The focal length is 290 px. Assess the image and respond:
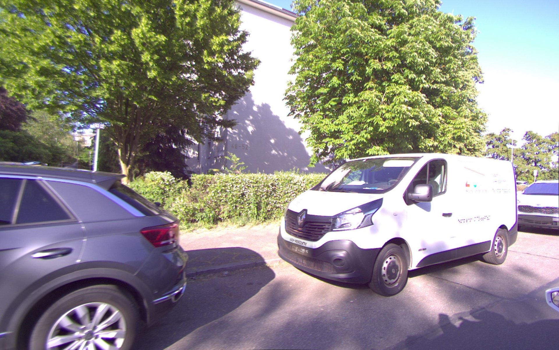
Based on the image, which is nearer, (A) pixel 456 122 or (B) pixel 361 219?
(B) pixel 361 219

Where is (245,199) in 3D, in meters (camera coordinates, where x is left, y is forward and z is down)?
(1.02, 8.10, 0.59)

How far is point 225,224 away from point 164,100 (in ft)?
18.7

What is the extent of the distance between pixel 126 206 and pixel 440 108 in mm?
12238

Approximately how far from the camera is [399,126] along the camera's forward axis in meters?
9.15

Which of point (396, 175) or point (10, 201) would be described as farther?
point (396, 175)

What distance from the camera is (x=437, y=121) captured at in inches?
444

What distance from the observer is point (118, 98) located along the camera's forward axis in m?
9.48

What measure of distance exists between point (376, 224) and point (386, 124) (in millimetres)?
7090

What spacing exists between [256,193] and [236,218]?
88 cm

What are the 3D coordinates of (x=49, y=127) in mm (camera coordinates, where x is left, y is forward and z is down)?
(37695, 46631, -7707)

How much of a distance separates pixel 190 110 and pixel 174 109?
88.4 inches

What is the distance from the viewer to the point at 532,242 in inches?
276

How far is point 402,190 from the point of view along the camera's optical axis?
3.90 m

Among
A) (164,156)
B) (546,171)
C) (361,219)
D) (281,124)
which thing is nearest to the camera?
(361,219)

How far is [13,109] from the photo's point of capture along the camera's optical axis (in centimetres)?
3014

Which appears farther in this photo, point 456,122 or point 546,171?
point 546,171

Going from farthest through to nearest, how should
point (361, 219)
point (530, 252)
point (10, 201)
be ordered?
point (530, 252) > point (361, 219) > point (10, 201)

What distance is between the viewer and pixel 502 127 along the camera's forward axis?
45.2 meters

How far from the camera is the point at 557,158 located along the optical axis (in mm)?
37215

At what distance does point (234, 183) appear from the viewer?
25.8 feet

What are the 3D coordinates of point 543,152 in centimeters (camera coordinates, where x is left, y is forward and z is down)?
(-4016, 4399, -361)

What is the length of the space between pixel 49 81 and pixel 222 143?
1197 centimetres
